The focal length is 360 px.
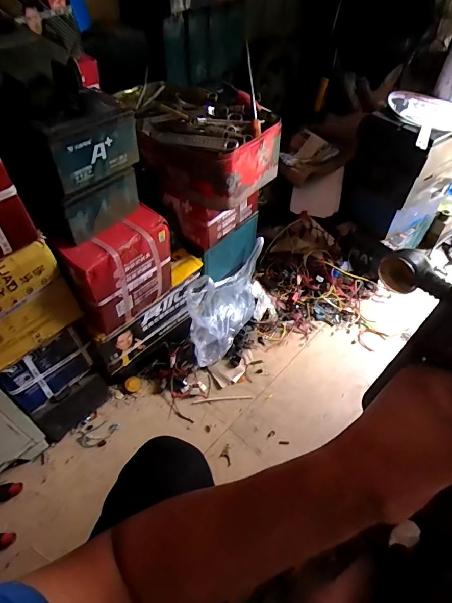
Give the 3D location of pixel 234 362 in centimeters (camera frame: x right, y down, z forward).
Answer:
(2.4, 17.6, 104.6)

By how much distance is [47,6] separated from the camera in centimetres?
72.8

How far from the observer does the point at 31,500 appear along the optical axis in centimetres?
82.4

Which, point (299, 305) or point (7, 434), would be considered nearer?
point (7, 434)

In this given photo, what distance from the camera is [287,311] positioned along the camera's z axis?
1169 mm

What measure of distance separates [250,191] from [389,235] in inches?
23.55

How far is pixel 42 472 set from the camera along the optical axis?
2.816 ft

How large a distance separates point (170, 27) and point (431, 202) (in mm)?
937

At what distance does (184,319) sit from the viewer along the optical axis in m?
1.009

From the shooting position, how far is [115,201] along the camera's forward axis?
660 millimetres

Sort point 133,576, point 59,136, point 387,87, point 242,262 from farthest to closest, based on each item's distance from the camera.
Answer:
point 387,87
point 242,262
point 59,136
point 133,576

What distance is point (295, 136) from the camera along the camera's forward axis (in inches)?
55.82

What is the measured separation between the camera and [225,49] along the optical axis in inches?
42.95

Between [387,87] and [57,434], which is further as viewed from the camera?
[387,87]

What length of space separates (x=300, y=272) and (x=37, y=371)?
80.7cm

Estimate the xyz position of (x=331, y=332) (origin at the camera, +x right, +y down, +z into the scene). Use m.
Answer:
(0.333, 0.099, 1.139)

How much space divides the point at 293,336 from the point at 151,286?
530mm

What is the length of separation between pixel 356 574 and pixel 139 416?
656mm

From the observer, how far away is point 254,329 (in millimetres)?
1112

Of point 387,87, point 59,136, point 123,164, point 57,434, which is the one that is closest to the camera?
point 59,136

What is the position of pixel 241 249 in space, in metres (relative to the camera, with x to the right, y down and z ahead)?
(0.046, -0.153, 1.060)

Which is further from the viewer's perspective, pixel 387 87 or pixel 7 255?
pixel 387 87

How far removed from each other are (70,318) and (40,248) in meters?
0.159
